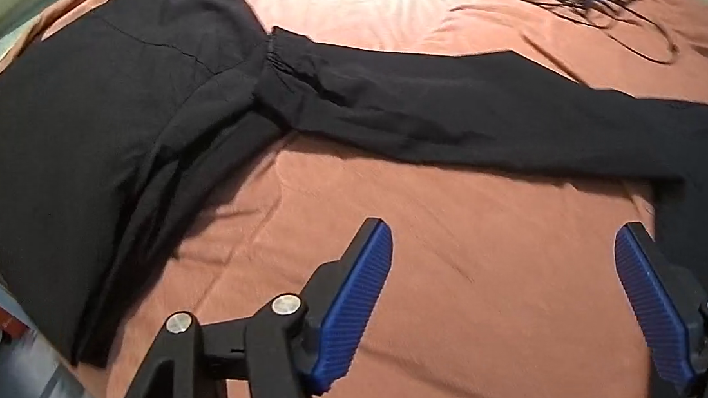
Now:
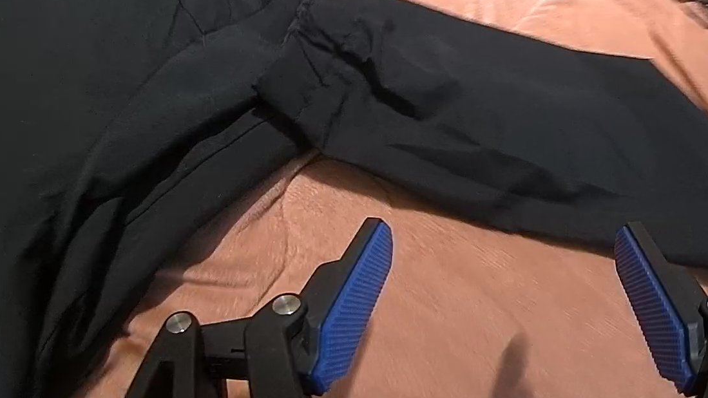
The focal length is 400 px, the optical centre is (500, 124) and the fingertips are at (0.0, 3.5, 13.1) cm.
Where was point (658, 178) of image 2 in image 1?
[526, 123]
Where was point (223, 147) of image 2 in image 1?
[237, 129]
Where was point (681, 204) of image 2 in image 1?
[548, 136]
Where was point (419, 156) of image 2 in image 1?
[352, 122]
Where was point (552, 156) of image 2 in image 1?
[439, 114]
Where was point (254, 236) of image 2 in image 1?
[260, 186]
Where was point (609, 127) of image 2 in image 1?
[482, 97]
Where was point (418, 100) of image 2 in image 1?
[347, 93]
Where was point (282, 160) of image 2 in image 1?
[272, 138]
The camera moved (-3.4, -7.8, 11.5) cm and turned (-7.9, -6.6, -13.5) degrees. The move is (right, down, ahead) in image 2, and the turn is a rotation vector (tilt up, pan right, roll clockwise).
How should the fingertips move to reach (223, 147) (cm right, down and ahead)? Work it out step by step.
Same point in image 1: (237, 129)
Lens distortion: too large to triangulate
Estimated depth ≈ 13.6 cm
Right of the camera ≈ -11.4 cm
Down from the camera ≈ 1.0 cm
Offset = (right, down, depth) - fingertips = (-11.4, 1.0, 13.6) - (0.0, 3.5, 13.1) = (-11.4, -2.5, 0.5) cm
Between the fingers? no
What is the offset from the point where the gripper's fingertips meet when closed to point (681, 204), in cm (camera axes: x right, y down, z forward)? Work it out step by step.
Same point in image 1: (548, 136)
Lens distortion: too large to triangulate
Estimated depth ≈ 24.6 cm
Right of the camera ≈ 12.2 cm
Down from the camera ≈ 5.4 cm
Offset = (right, down, depth) - fingertips = (12.2, 5.4, 24.6) - (0.0, 3.5, 13.1) = (12.2, 1.9, 11.5) cm
Between the fingers? no
